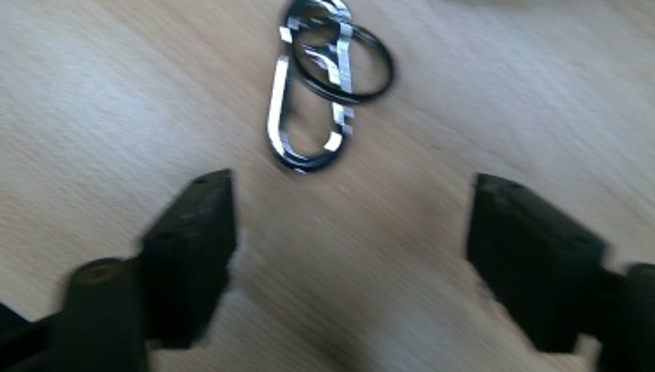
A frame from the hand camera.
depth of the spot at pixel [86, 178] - 4 inches
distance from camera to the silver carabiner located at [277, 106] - 4 inches
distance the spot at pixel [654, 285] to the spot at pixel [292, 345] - 4 inches
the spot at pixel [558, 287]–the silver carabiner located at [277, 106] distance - 3 inches
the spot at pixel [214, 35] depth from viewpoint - 4 inches
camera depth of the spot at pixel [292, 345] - 5 inches
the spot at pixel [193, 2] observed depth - 4 inches
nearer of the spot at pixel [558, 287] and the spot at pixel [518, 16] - The spot at pixel [558, 287]
